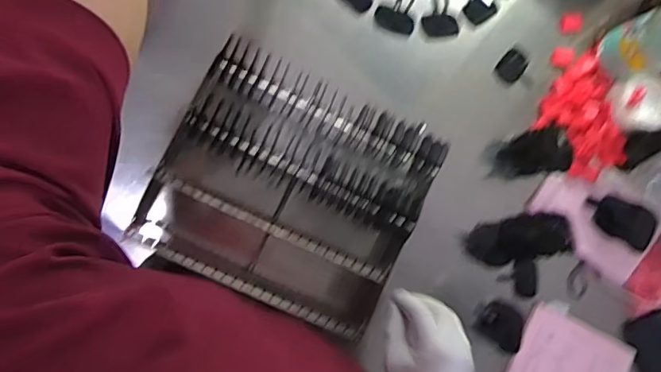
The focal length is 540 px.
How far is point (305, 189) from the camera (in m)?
0.614
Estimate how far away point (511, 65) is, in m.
0.775
